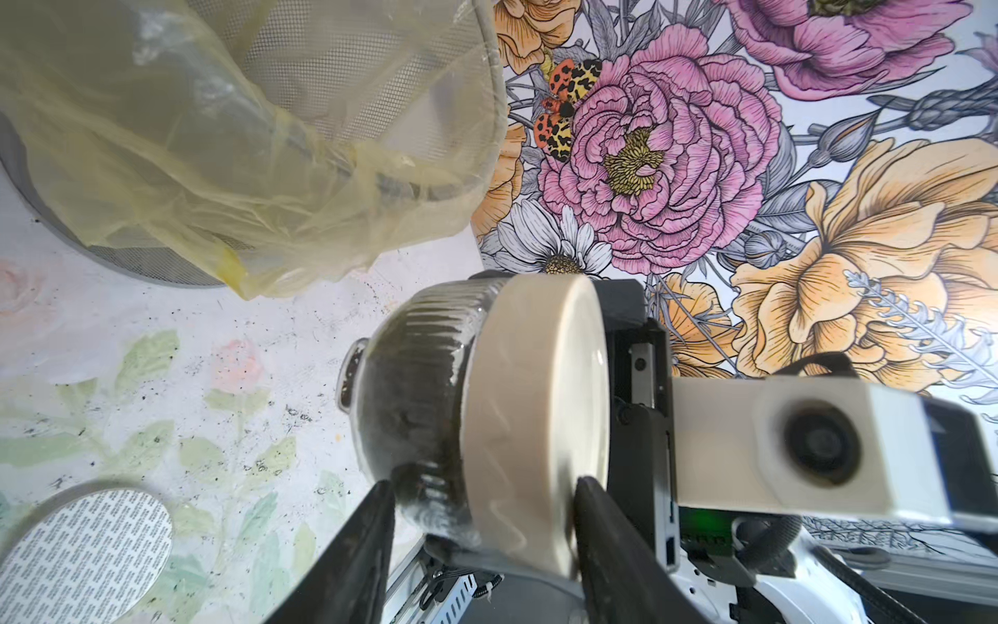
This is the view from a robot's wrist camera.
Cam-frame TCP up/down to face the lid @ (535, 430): Up
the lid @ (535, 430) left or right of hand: Right
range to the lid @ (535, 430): 0.08 meters
